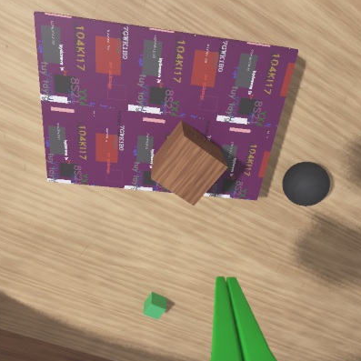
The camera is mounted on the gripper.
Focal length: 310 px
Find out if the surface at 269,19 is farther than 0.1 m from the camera yes
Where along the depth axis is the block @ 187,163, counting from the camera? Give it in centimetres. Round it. 23 cm
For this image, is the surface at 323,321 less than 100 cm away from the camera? yes
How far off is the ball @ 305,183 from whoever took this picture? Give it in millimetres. 280 mm
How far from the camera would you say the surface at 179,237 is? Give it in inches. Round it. 14 in
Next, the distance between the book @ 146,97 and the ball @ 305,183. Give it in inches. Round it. 6 in
